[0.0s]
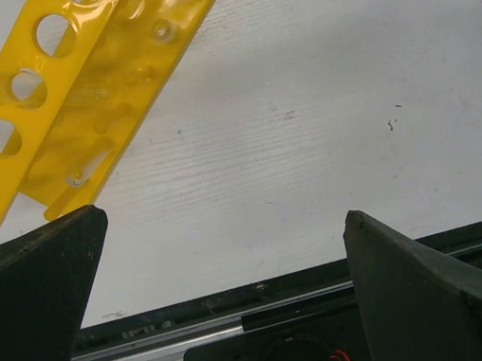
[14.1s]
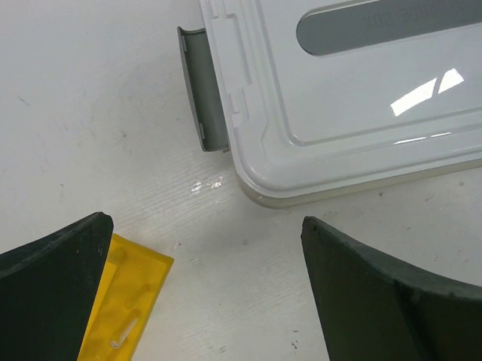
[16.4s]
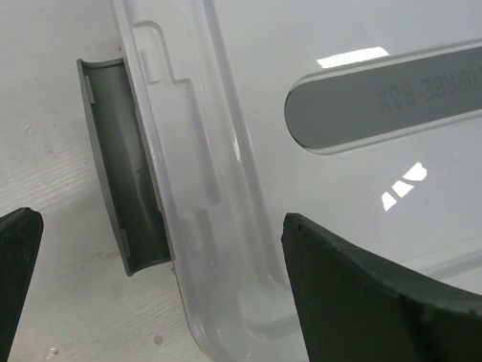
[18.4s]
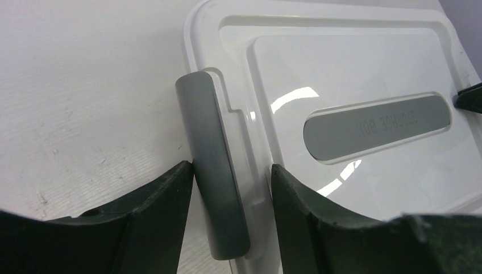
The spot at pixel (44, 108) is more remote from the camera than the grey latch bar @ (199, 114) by 10.5 cm.
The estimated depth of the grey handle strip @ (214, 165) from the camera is 13.3 cm.
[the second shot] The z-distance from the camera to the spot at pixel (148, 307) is 36.0 cm.
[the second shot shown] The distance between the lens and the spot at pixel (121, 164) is 37.9 cm.
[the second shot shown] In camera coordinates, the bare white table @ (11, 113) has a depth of 37.6 cm.
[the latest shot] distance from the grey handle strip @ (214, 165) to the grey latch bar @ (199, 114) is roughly 2.9 cm
